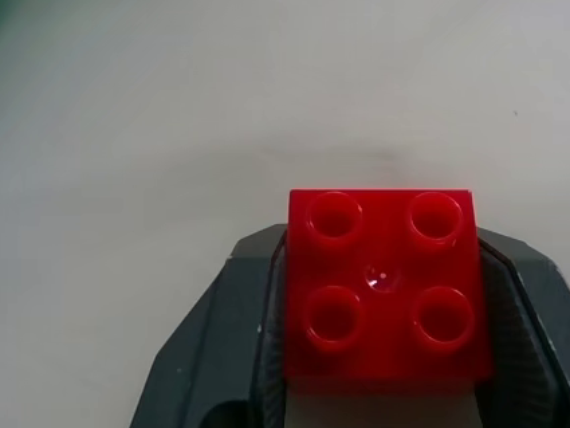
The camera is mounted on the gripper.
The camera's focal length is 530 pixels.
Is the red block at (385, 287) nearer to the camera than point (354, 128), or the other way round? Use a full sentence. Between the red block at (385, 287) and point (354, 128), the nearer to the camera turns out to be the red block at (385, 287).
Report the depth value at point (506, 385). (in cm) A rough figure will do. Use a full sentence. In camera coordinates, point (506, 385) has a depth of 7 cm.
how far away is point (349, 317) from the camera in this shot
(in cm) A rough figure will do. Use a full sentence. The depth of point (349, 317) is 8 cm.
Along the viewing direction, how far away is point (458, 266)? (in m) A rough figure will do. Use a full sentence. In this image, the depth of point (458, 266) is roughly 0.08 m.
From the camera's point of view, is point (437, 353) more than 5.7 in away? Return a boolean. False
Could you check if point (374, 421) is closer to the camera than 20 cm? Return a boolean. True
